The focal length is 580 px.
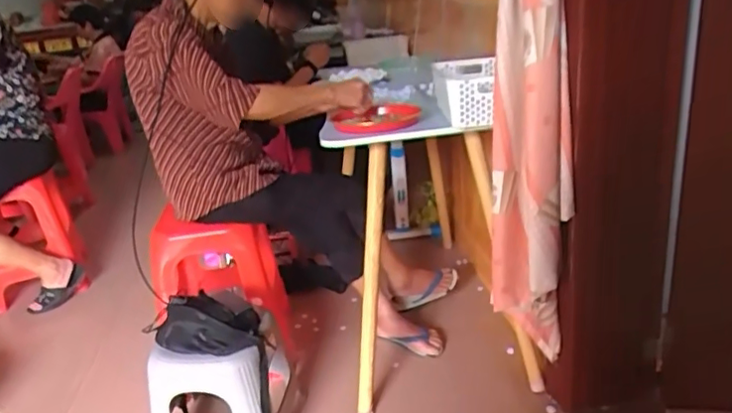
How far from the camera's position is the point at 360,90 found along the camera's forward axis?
1280mm

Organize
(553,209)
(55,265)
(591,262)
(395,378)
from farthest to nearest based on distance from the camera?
(55,265)
(395,378)
(591,262)
(553,209)

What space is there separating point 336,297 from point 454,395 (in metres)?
0.606

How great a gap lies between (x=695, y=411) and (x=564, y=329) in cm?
38.1

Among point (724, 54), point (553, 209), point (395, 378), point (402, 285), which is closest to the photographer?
point (724, 54)

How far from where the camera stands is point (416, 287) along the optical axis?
188.8 centimetres

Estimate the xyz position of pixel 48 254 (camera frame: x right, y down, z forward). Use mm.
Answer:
(-1148, 174, 2105)

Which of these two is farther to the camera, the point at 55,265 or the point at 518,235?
the point at 55,265

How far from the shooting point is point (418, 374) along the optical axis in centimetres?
167.7

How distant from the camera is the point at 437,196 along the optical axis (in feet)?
8.189

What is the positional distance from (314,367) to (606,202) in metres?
1.000

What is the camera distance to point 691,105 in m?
1.119

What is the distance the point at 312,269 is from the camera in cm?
226.8

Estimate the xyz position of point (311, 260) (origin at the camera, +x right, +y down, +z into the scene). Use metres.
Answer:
(-0.209, 0.209, 2.256)

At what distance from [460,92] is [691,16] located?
1.598ft

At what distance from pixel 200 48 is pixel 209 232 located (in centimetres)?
49.1

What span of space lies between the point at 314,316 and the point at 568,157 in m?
1.075

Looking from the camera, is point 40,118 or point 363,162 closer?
point 363,162

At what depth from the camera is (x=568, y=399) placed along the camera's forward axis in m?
1.528

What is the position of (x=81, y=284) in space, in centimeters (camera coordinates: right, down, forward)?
(-108.7, 29.8, 223.0)

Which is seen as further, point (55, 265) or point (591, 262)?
point (55, 265)

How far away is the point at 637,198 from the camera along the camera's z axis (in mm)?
1306

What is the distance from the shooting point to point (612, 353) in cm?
149.1
